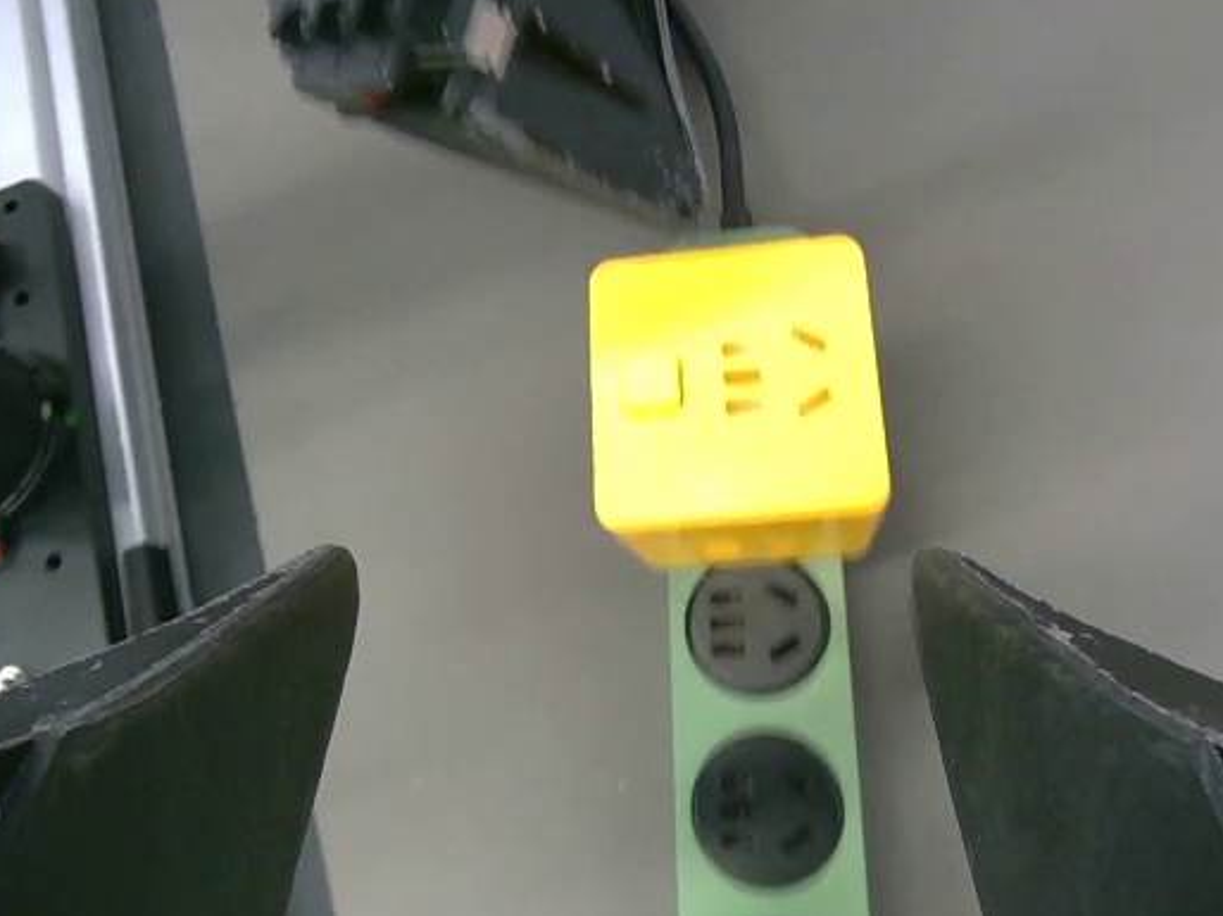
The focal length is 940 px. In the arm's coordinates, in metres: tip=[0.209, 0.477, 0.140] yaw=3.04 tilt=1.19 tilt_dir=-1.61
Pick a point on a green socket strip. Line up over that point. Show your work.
Green socket strip: pixel (824, 910)
Spot straight below the gripper: (694, 633)
Error right in the picture: about 0.029 m
Error up in the picture: about -0.064 m
Picture right, in the arm's axes = (cos(yaw), sin(yaw)) = (cos(3.04), sin(3.04)) = (-0.995, 0.101)
Picture up, in the arm's axes = (-sin(yaw), cos(yaw)) = (-0.101, -0.995)
Move = error right * picture right + error up * picture up = 0.029 * (-0.995, 0.101) + (-0.064) * (-0.101, -0.995) = (-0.022, 0.067) m
Goal = tip + move = (0.209, 0.477) + (-0.022, 0.067) = (0.187, 0.544) m
Length of the move = sqrt((-0.022)^2 + 0.067^2) = 0.071 m
Lined up before the move (within 0.02 m)? 0.071 >= 0.02, so no
